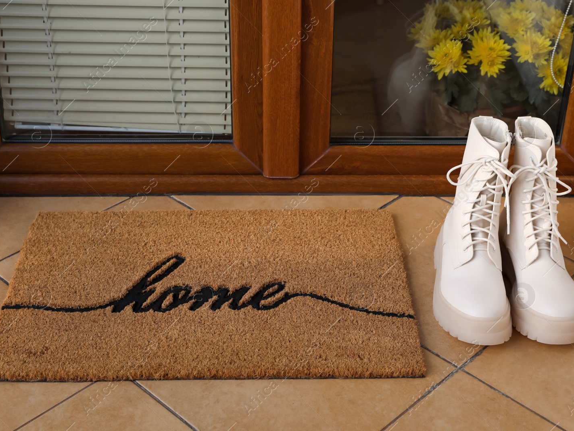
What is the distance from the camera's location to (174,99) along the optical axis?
1492mm

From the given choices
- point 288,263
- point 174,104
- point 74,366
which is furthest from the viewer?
point 174,104

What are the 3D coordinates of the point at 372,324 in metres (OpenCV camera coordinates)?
(0.17, 0.22, 1.11)

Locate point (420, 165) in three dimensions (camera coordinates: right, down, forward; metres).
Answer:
(0.37, -0.14, 1.54)

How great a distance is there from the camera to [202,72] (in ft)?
4.79

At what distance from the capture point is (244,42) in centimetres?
138

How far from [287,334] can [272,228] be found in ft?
1.21

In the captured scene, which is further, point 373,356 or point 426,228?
point 426,228

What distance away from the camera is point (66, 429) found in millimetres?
914

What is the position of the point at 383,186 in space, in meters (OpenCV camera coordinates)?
(0.27, -0.08, 1.55)

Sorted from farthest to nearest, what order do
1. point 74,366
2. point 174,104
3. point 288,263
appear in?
point 174,104 → point 288,263 → point 74,366

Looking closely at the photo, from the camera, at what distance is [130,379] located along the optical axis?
1.00 m

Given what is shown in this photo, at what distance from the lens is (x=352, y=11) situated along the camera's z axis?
1.39 metres

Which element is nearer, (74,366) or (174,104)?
(74,366)

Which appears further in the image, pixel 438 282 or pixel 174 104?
pixel 174 104

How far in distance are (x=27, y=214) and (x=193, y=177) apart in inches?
17.5

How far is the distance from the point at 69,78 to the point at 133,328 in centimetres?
73

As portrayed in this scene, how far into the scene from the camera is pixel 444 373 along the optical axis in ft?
3.37

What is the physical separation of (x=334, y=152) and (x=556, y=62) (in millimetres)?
630

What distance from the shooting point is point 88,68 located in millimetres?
1437

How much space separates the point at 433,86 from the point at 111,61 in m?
0.86

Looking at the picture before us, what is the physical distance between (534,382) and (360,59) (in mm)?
878

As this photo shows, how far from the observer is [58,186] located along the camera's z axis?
1512 mm
